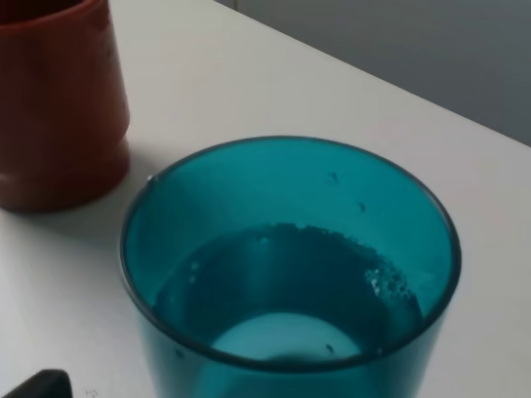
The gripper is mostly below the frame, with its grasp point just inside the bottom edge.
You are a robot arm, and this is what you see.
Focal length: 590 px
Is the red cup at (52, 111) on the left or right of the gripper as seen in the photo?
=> left
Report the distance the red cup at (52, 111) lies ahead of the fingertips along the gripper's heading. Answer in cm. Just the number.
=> 14.7
